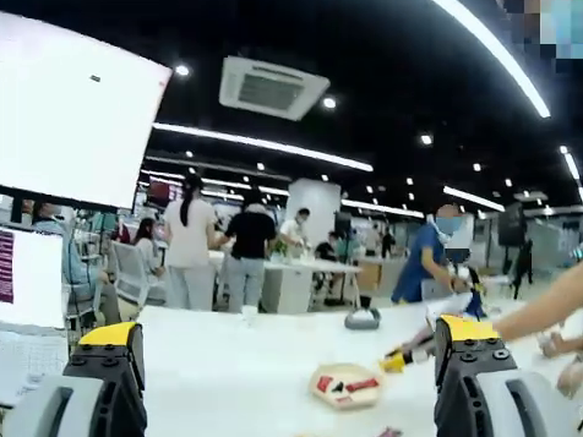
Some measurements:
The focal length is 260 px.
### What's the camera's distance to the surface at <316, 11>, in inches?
It's 59.7 in away.

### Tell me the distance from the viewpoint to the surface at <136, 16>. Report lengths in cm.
Around 143.7 cm.

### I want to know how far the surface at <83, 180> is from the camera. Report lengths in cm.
Close to 38.6 cm.

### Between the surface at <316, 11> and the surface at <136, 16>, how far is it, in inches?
roughly 62.1 in

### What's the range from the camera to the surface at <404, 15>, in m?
Estimated at 1.380 m.

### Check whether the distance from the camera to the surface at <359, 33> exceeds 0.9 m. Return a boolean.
true

